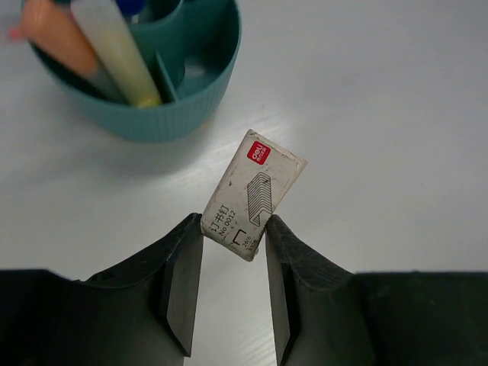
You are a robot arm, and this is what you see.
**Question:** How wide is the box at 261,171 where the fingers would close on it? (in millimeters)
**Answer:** about 27 mm

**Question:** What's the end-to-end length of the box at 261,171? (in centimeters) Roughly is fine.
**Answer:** about 5 cm

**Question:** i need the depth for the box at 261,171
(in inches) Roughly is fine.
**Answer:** about 5 in

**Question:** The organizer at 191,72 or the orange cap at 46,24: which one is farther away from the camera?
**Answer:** the organizer

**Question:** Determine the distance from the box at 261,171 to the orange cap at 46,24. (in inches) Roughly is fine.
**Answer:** about 5 in

